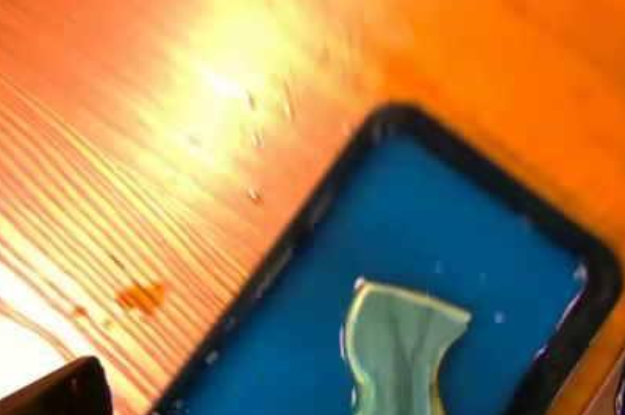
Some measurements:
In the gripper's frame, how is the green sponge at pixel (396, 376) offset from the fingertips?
It's 19 millimetres to the right, 147 millimetres down and 150 millimetres forward in the gripper's frame.

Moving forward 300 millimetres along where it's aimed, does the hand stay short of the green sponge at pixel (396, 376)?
Nope

